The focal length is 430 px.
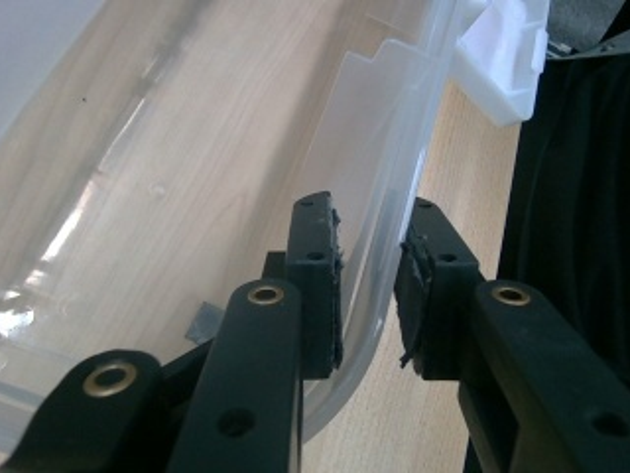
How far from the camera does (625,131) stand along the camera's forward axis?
0.23 m

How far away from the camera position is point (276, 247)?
183 mm

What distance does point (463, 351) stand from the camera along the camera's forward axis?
79 mm

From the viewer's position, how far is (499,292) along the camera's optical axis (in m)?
0.07

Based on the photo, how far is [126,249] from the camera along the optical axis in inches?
6.71

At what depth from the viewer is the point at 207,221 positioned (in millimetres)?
181

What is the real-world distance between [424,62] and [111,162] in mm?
136

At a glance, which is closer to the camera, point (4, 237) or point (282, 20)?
point (4, 237)

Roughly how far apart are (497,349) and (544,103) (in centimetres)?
25.7

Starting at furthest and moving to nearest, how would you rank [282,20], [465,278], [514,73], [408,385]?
[282,20] > [408,385] > [514,73] > [465,278]

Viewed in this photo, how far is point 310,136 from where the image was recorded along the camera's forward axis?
0.669 feet

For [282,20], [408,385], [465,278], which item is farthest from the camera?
[282,20]

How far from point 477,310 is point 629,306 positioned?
172 millimetres

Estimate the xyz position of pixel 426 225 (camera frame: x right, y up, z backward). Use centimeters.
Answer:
(2.5, 0.2, -9.3)

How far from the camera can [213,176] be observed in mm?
188

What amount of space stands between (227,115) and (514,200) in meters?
0.17

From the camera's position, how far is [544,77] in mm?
278

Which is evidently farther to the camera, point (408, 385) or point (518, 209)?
point (518, 209)

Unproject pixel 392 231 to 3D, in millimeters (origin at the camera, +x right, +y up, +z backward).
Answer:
(17, 1, -92)

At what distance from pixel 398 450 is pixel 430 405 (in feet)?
0.07

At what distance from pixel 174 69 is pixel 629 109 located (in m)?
0.25

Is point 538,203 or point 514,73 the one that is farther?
point 538,203

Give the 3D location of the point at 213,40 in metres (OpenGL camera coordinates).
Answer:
(-0.050, 0.096, -0.211)
